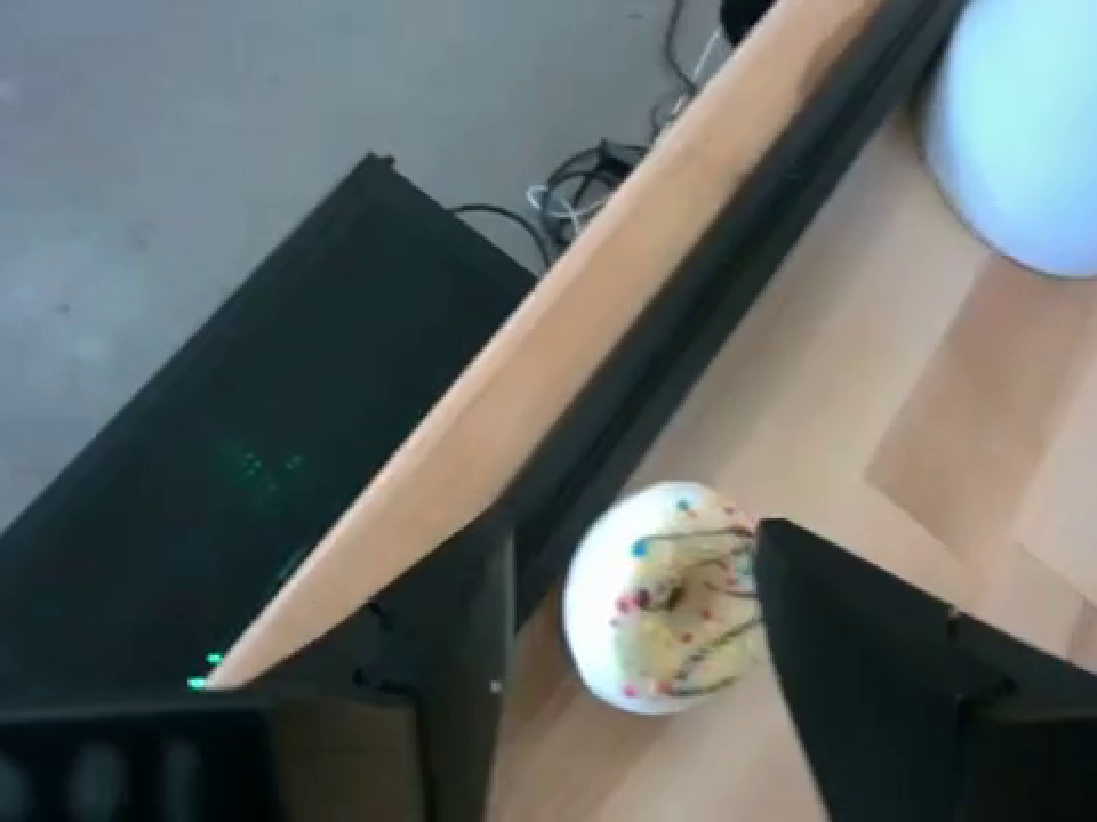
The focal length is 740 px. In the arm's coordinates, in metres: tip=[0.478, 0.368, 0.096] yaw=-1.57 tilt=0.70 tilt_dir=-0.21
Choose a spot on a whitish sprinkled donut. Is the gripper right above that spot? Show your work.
Whitish sprinkled donut: at (668, 622)
Going straight down, the gripper lands at: (597, 576)
Error right in the image ≈ 0.015 m
Error up in the image ≈ -0.009 m
Image right, in the arm's axes = (cos(yaw), sin(yaw)) = (cos(-1.57), sin(-1.57)) = (0.001, -1.000)
Image up, in the arm's axes = (-sin(yaw), cos(yaw)) = (1.000, 0.001)
Move = error right · image right + error up · image up = 0.015 · (0.001, -1.000) + (-0.009) · (1.000, 0.001) = (-0.009, -0.015) m
Target = tip + move = (0.478, 0.368) + (-0.009, -0.015) = (0.469, 0.353) m
Distance to move = √((-0.009)² + (-0.015)²) = 0.017 m
Lined up (within 0.02 m)? 0.017 < 0.02, so yes
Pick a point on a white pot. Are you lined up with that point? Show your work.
White pot: at (1086, 138)
Going straight down, the gripper lands at: (597, 576)
Error right in the image ≈ 0.122 m
Error up in the image ≈ 0.108 m
Image right, in the arm's axes = (cos(yaw), sin(yaw)) = (cos(-1.57), sin(-1.57)) = (0.001, -1.000)
Image up, in the arm's axes = (-sin(yaw), cos(yaw)) = (1.000, 0.001)
Move = error right · image right + error up · image up = 0.122 · (0.001, -1.000) + 0.108 · (1.000, 0.001) = (0.108, -0.122) m
Target = tip + move = (0.478, 0.368) + (0.108, -0.122) = (0.586, 0.246) m
Distance to move = √(0.108² + (-0.122)²) = 0.163 m
Lined up (within 0.02 m)? 0.163 ≥ 0.02, so no
